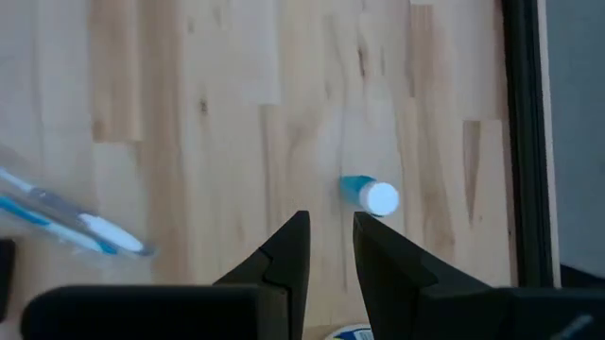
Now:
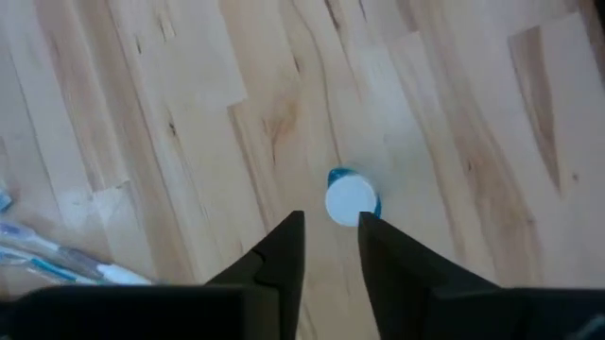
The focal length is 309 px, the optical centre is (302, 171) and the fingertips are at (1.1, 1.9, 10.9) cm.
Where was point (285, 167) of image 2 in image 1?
[297, 167]
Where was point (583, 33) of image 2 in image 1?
[501, 138]
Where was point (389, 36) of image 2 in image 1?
[396, 95]
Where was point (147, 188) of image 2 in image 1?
[160, 153]
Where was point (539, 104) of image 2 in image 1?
[472, 167]
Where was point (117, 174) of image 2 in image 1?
[129, 132]
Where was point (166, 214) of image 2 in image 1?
[173, 181]
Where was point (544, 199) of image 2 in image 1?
[462, 228]
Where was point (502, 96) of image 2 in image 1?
[453, 157]
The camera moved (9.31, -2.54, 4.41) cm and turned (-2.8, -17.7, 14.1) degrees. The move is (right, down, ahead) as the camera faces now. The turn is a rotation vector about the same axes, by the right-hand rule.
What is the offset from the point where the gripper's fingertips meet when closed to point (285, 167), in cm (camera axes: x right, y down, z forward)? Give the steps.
Same point in image 1: (297, 167)
Lens distortion: small
Without the rotation = (297, 167) rotated by (2.8, 17.7, -14.1) degrees = (391, 141)
Disparity in x = 391 − 285 = 106 px
Pixels from centre = 391 − 302 = 89 px
Depth = (focal length × move right − pixels from centre × move ahead) / disparity = (309 × 9.31 − 89 × 4.41) / 106 = (2876.79 − 392.49) / 106 = 2484.3 / 106 = 23.4 cm
Right of the camera = (x − centre x) × depth / focal length = (285 − 302) × 23.4 / 309 = -1.3 cm
Down from the camera = (y − centre y) × depth / focal length = (167 − 171) × 23.4 / 309 = -0.3 cm
Offset = (right, down, depth) − fingertips = (-1.3, -0.3, 23.4) − (1.1, 1.9, 10.9) = (-2.4, -2.2, 12.5) cm
Would closing now pinch that exact spot? no
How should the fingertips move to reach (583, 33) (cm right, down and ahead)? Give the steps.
Same point in image 1: (501, 138)
Lens distortion: small
Without the rotation = (501, 138) rotated by (2.8, 17.7, -14.1) degrees = (656, 32)
Disparity in x = 656 − 583 = 73 px
Pixels from centre = 656 − 302 = 354 px
Depth = (focal length × move right − pixels from centre × move ahead) / disparity = (309 × 9.31 − 354 × 4.41) / 73 = (2876.79 − 1561.14) / 73 = 1315.65 / 73 = 18.0 cm
Right of the camera ≈ 16.5 cm
Down from the camera ≈ -8.2 cm
Offset = (right, down, depth) − fingertips = (16.5, -8.2, 18.0) − (1.1, 1.9, 10.9) = (15.4, -10.1, 7.1) cm
Would closing now pinch that exact spot? no
